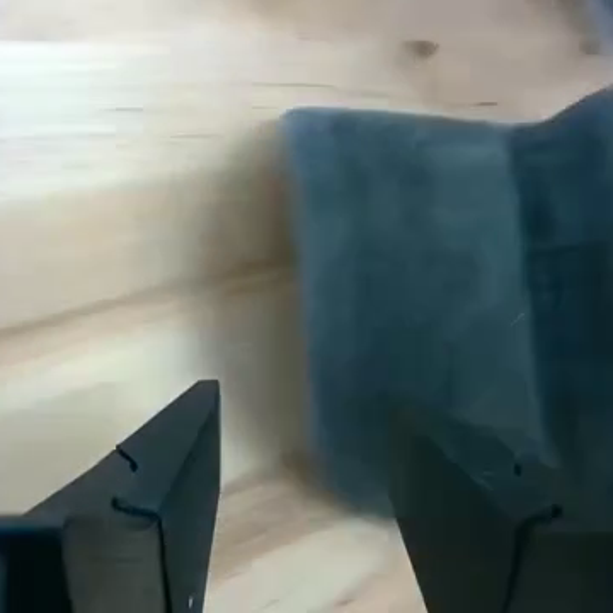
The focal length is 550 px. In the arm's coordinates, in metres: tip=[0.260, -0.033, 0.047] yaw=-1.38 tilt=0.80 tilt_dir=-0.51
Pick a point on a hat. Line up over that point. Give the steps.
Hat: at (508, 290)
Where the gripper would land: (171, 420)
Offset right in the picture ≈ 0.103 m
Offset up in the picture ≈ 0.043 m
Picture right, in the arm's axes = (cos(yaw), sin(yaw)) = (cos(-1.38), sin(-1.38)) = (0.190, -0.982)
Picture up, in the arm's axes = (-sin(yaw), cos(yaw)) = (0.982, 0.190)
Move = offset right × picture right + offset up × picture up = 0.103 × (0.190, -0.982) + 0.043 × (0.982, 0.190) = (0.062, -0.093) m
Goal = tip + move = (0.260, -0.033) + (0.062, -0.093) = (0.322, -0.126) m
Distance to move = √(0.062² + (-0.093)²) = 0.112 m
Lined up to begin with (within 0.02 m)? 0.112 ≥ 0.02, so no
